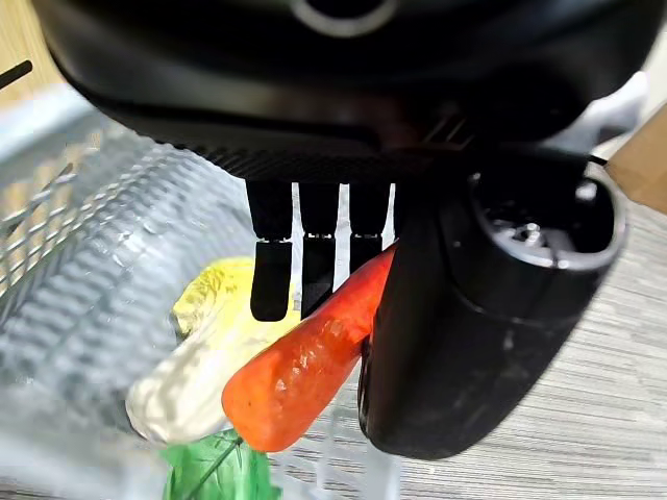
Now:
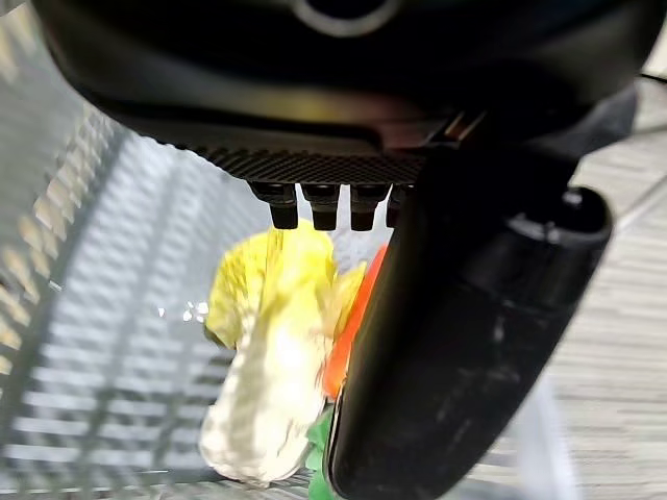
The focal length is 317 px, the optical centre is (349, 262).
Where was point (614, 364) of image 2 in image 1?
[545, 417]
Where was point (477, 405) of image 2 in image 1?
on the gripper
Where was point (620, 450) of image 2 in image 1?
out of view
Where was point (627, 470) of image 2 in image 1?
out of view
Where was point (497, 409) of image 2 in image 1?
on the gripper
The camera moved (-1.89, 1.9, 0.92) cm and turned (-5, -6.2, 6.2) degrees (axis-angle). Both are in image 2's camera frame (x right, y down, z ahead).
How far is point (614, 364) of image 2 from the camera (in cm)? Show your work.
In image 1: (545, 417)
Lens distortion: small
With the camera's turn undone = (545, 417) rotated by (5, 6.2, -6.2) degrees = (603, 370)
Parallax in x = 603 - 614 = -11 px
Pixels from centre = 603 - 349 = 254 px
Depth = (focal length * move right - pixels from centre * move ahead) / parallax = (317 * (-1.89) - 254 * 0.92) / (-11) = (-599.13 - 233.68) / (-11) = -832.81 / (-11) = 75.7 cm
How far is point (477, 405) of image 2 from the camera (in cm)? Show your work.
In image 1: it moves with the camera, so can't triangulate
Estimated depth: about 7.0 cm
